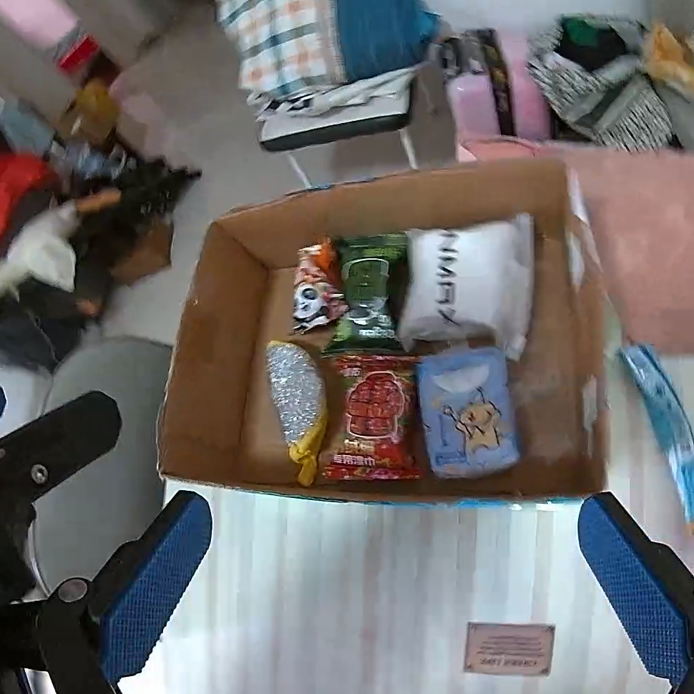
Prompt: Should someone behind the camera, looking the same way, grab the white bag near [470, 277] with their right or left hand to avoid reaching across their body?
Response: Right

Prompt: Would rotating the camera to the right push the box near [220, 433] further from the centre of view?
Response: Yes

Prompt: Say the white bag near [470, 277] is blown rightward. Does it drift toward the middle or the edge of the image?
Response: The edge

